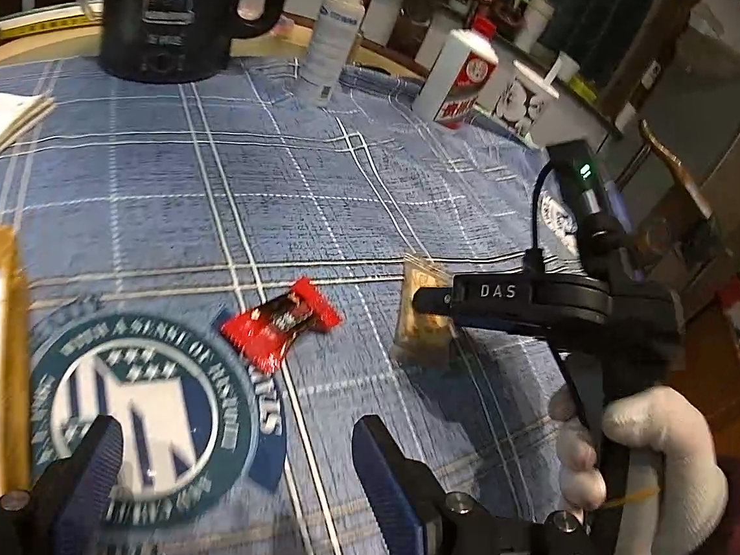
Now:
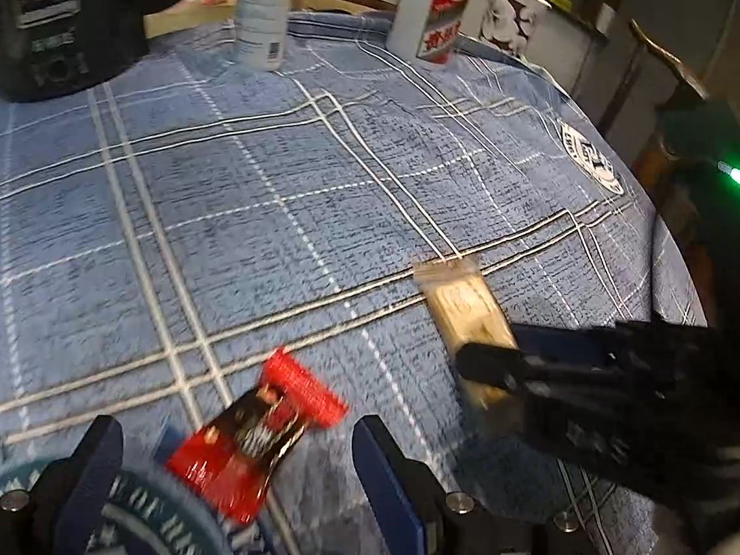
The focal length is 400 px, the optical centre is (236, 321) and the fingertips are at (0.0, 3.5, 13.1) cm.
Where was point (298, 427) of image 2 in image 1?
[310, 319]
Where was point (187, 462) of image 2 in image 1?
[234, 330]
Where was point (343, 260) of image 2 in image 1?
[349, 242]
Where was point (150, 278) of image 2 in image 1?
[221, 221]
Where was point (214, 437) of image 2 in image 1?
[256, 315]
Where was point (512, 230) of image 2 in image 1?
[475, 256]
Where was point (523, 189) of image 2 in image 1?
[490, 231]
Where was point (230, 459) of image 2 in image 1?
[265, 328]
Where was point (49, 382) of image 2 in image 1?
[143, 267]
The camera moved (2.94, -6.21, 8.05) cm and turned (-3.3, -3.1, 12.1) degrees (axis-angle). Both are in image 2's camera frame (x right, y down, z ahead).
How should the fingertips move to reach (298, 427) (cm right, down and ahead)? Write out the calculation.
In image 1: (310, 319)
Lens distortion: small
Without the rotation = (310, 319) rotated by (3.3, 3.1, -12.1) degrees = (328, 278)
Disparity in y = 278 - 427 = -149 px
Pixels from centre = 278 - 321 = -43 px
Depth = (focal length * move down - pixels from centre * move ahead) / disparity = (400 * (-6.21) - (-43) * 8.05) / (-149) = (-2484 - (-346.15)) / (-149) = -2137.85 / (-149) = 14.3 cm
Right of the camera = (x - centre x) * depth / focal length = (298 - 236) * 14.3 / 400 = 2.2 cm
Down from the camera = (y - centre y) * depth / focal length = (427 - 321) * 14.3 / 400 = 3.8 cm
Offset = (right, down, depth) - fingertips = (2.2, 3.8, 14.3) - (0.0, 3.5, 13.1) = (2.2, 0.3, 1.2) cm
Would closing now pinch that exact spot? maybe
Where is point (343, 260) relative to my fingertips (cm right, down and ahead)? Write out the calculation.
In image 1: (349, 242)
Lens distortion: small
Without the rotation = (349, 242) rotated by (3.3, 3.1, -12.1) degrees = (352, 191)
Disparity in y = 191 - 260 = -69 px
Pixels from centre = 191 - 321 = -130 px
Depth = (focal length * move down - pixels from centre * move ahead) / disparity = (400 * (-6.21) - (-130) * 8.05) / (-69) = (-2484 - (-1046.5)) / (-69) = -1437.5 / (-69) = 20.8 cm
Right of the camera: about 5.7 cm
Down from the camera: about -3.2 cm
Offset = (right, down, depth) - fingertips = (5.7, -3.2, 20.8) - (0.0, 3.5, 13.1) = (5.7, -6.7, 7.7) cm
Would closing now pinch that exact spot? no
